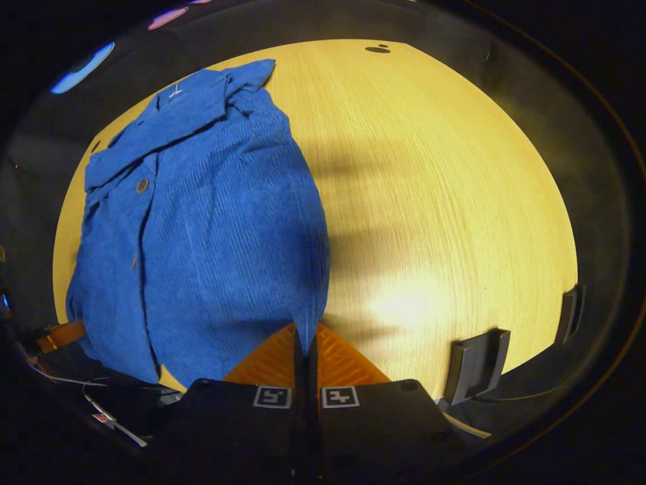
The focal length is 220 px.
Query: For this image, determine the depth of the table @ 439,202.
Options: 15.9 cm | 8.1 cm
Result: 15.9 cm
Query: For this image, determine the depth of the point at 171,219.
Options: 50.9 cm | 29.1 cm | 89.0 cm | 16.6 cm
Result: 16.6 cm
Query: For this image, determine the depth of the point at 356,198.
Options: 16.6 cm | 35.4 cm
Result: 16.6 cm
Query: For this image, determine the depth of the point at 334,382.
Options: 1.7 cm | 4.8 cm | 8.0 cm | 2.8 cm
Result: 8.0 cm
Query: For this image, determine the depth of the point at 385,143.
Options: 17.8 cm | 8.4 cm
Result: 17.8 cm
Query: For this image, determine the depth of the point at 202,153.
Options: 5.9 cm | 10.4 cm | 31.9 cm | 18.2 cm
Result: 18.2 cm
